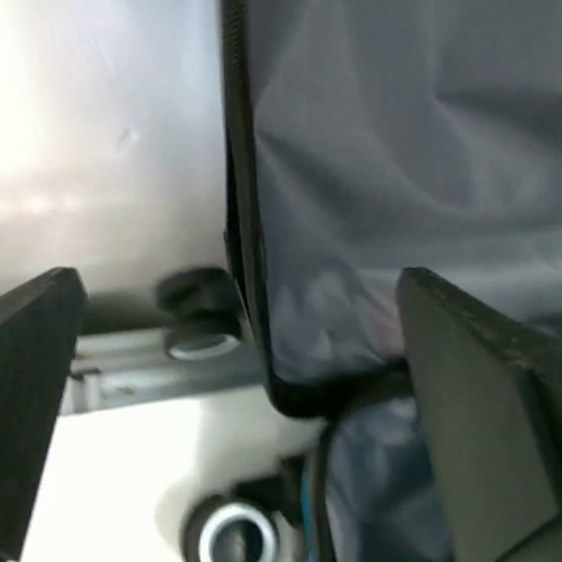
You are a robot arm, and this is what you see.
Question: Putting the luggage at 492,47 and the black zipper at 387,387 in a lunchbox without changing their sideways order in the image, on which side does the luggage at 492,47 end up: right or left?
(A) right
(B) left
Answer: A

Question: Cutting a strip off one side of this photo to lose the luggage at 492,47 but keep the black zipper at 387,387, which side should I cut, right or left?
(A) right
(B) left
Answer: A

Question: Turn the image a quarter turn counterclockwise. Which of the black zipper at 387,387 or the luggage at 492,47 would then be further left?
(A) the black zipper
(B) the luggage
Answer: B

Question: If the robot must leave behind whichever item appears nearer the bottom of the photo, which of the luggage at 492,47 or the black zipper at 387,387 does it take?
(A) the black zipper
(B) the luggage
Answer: B

